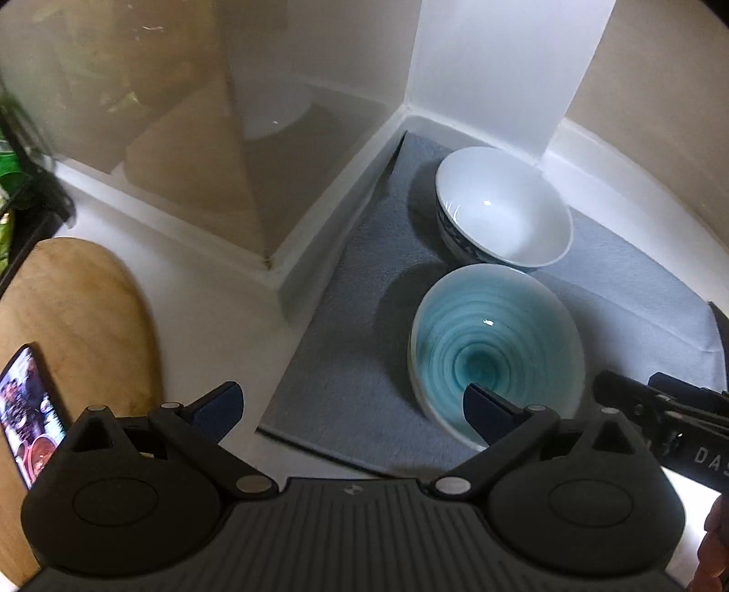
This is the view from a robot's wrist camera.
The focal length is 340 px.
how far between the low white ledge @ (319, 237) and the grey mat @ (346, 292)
Approximately 4.5 cm

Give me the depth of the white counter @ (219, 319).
Approximately 22.9 cm

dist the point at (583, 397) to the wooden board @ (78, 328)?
Approximately 40.9 cm

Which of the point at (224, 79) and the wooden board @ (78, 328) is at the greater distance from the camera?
The wooden board @ (78, 328)

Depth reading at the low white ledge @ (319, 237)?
Approximately 21.8 cm

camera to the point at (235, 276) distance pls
Approximately 20.2 cm

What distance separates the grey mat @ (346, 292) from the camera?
Approximately 23.9 cm

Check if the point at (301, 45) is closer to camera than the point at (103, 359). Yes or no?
Yes

